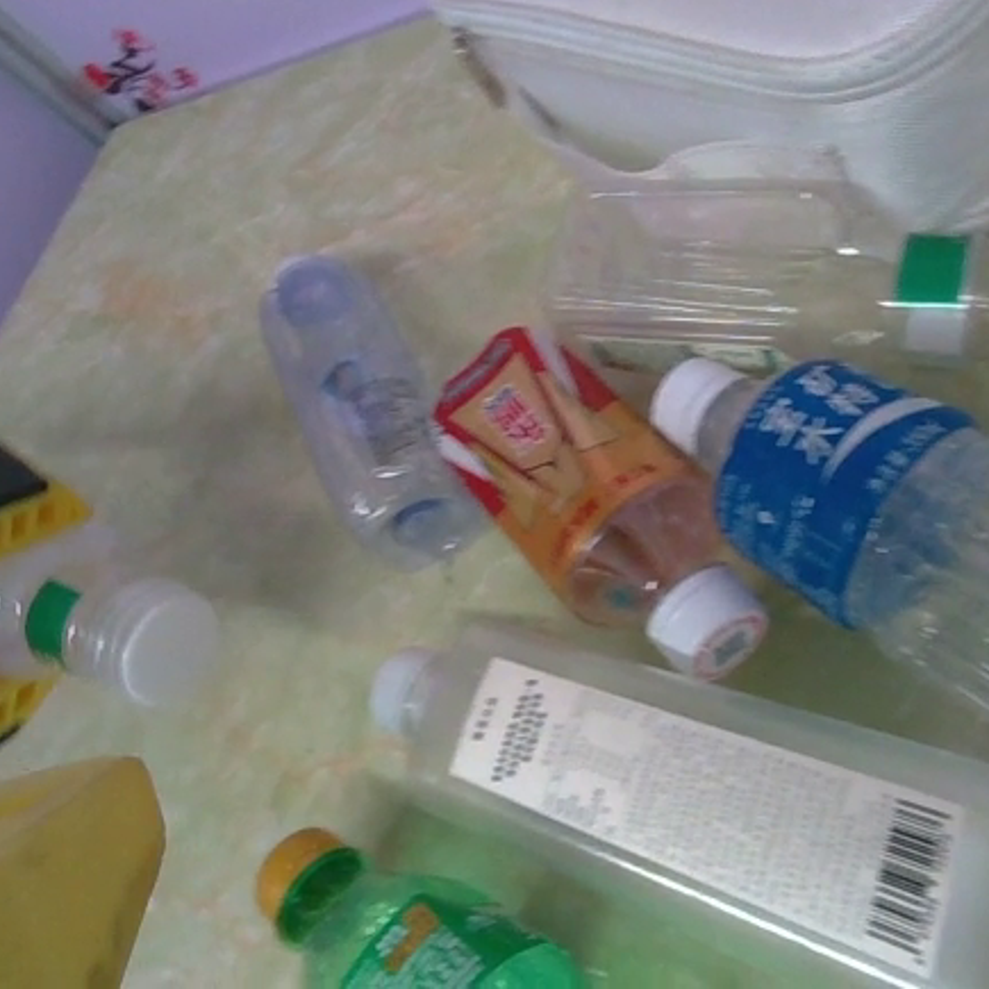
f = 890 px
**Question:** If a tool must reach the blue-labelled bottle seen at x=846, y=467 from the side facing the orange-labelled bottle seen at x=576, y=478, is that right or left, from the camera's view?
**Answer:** left

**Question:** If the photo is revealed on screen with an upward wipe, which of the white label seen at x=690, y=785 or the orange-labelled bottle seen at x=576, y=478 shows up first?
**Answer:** the white label

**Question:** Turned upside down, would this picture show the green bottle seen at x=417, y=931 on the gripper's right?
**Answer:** yes

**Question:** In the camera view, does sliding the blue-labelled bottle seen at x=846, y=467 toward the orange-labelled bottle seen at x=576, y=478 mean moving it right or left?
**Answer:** left

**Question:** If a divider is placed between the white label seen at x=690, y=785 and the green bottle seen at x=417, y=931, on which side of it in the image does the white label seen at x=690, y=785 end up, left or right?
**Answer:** right

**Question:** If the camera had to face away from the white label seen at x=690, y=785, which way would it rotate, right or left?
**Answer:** left

